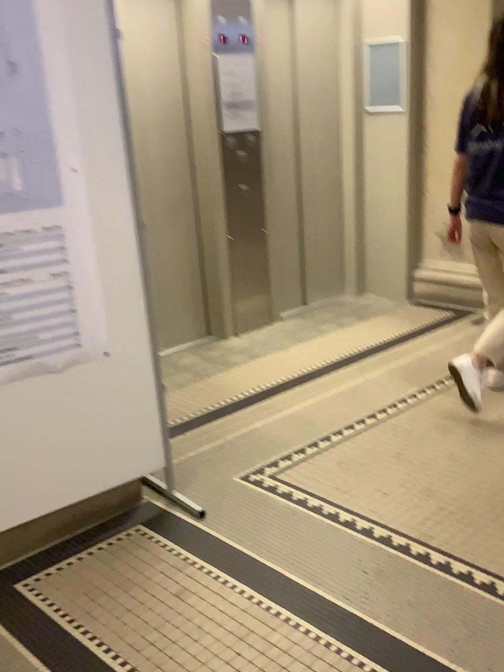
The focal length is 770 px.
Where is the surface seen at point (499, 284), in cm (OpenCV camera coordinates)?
(118, -25, 362)

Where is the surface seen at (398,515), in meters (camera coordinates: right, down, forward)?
(0.54, 0.65, 2.76)

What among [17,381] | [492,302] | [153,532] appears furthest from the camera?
[492,302]

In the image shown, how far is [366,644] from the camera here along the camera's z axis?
6.91 feet

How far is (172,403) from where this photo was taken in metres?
3.95

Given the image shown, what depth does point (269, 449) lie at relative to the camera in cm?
335

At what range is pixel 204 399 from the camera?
3.99 m

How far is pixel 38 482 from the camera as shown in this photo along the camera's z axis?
103 inches

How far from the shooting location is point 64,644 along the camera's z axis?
220cm

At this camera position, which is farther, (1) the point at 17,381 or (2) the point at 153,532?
(2) the point at 153,532

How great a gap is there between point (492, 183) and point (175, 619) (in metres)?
2.23

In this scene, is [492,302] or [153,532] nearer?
[153,532]

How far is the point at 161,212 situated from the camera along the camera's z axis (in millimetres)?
4645

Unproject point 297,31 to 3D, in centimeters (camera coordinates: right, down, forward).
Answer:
(29, -190, 491)

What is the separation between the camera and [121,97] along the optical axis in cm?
257

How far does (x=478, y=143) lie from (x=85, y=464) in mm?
2120

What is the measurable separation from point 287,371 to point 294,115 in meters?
1.76

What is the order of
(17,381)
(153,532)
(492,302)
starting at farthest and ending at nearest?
(492,302) → (153,532) → (17,381)

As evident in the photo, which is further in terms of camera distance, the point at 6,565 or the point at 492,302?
the point at 492,302

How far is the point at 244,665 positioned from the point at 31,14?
1.95 metres

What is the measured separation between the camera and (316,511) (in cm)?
282

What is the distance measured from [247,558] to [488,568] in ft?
2.59

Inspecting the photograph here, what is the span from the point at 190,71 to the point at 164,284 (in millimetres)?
1239
